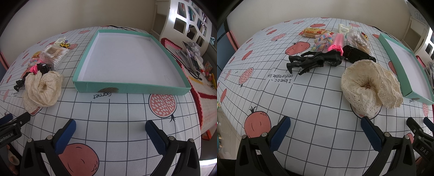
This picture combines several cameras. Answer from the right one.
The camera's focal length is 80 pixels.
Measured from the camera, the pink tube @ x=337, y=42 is 16.6 cm away.
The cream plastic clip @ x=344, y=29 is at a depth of 21.7 cm.
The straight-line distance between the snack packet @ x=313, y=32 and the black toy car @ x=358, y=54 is 15.7 cm.
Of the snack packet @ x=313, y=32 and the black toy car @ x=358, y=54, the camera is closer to the black toy car.
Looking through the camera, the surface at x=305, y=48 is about 19.2 cm away.
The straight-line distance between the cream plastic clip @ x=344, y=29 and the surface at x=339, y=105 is 25.8 cm.
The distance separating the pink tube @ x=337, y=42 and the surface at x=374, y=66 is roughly 11.4 cm.
